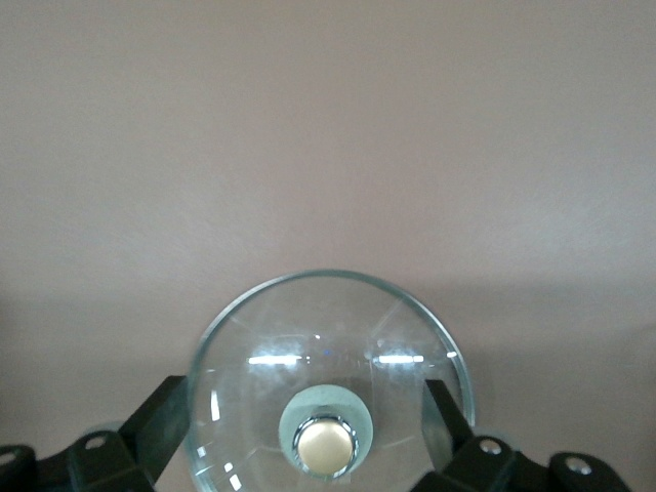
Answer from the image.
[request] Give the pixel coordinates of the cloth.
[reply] not found
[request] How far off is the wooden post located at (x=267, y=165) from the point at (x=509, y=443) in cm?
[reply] not in view
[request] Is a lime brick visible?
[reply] no
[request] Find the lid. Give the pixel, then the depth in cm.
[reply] (x=256, y=391), 32.7 centimeters
